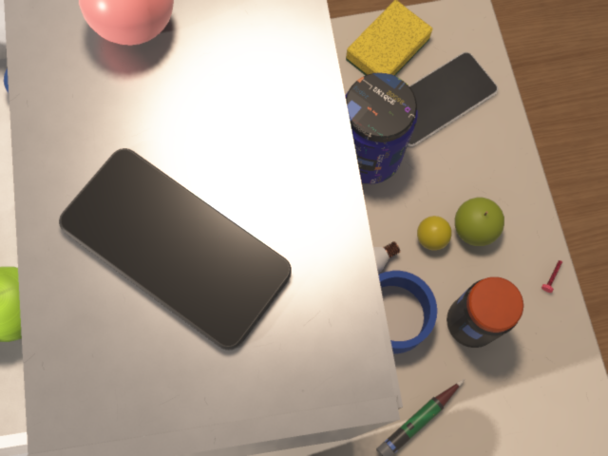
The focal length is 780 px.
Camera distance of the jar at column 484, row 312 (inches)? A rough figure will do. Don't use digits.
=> thirty-three inches
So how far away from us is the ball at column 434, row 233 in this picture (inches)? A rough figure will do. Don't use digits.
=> thirty-seven inches
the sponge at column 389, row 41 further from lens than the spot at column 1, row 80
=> yes
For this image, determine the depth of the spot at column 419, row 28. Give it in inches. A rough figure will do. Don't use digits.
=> forty-one inches
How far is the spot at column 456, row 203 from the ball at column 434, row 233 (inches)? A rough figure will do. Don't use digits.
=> three inches
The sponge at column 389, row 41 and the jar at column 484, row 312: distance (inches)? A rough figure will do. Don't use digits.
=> sixteen inches
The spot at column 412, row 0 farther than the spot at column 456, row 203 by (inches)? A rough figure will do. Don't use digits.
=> thirty-eight inches
